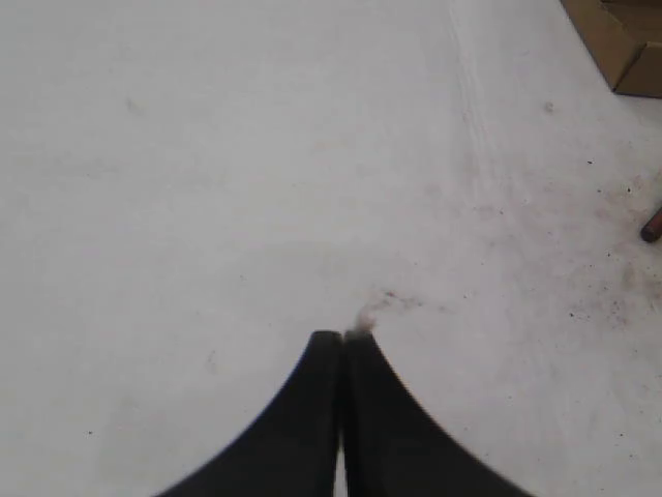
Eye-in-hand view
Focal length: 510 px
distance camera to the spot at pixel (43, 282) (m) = 0.223
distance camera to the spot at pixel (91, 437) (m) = 0.186
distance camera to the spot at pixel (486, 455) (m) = 0.198
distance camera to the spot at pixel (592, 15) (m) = 0.403
